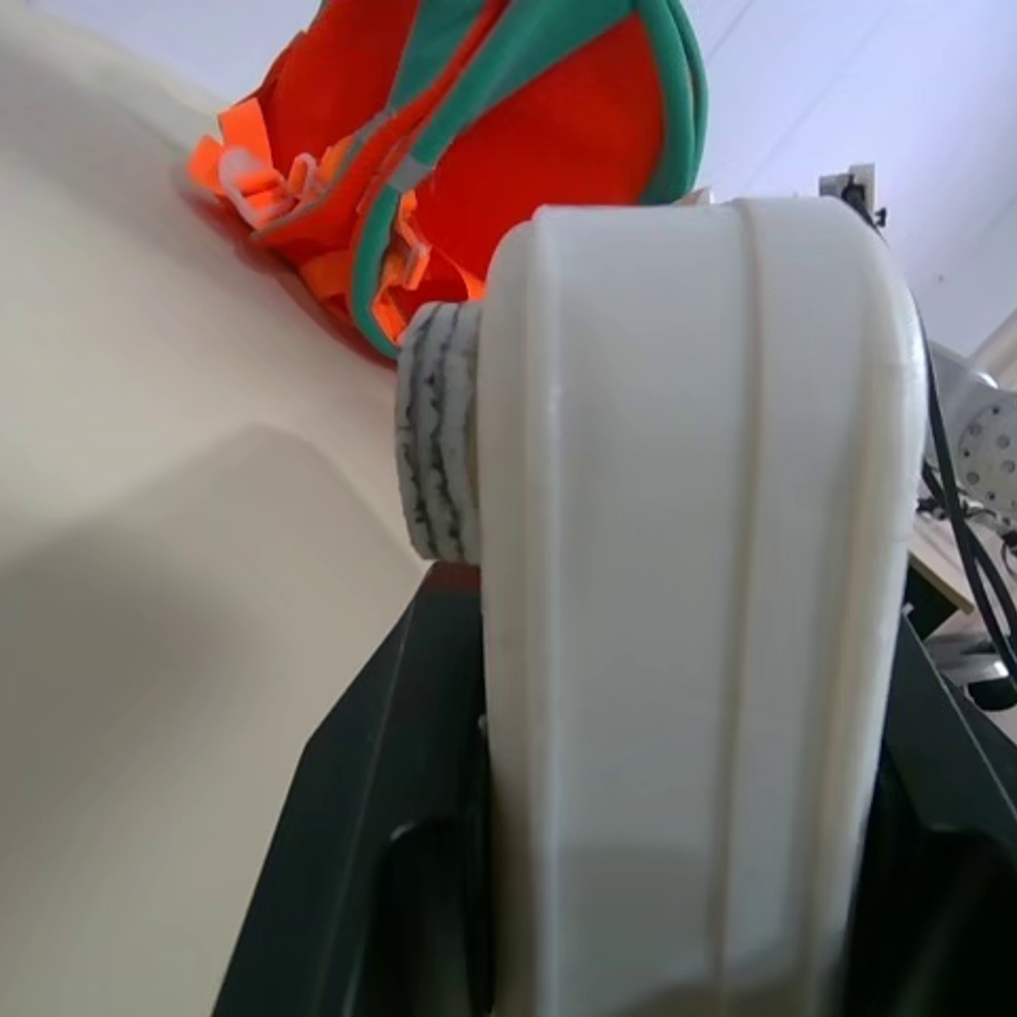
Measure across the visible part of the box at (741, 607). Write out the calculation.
Real size ≈ 3.0 cm
Edge pixels: (484, 607), (897, 607)
Apparent size = 897 - 484 = 413 px
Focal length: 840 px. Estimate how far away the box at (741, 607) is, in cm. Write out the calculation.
Distance from the camera = focal length × real size / apparent size = 840 × 3.0 / 413 = 6.1 cm
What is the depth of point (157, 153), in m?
0.416
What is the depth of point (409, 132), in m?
0.391
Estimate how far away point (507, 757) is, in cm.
6.1
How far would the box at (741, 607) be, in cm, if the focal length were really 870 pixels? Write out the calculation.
Distance from the camera = focal length × real size / apparent size = 870 × 3.0 / 413 = 6.3 cm
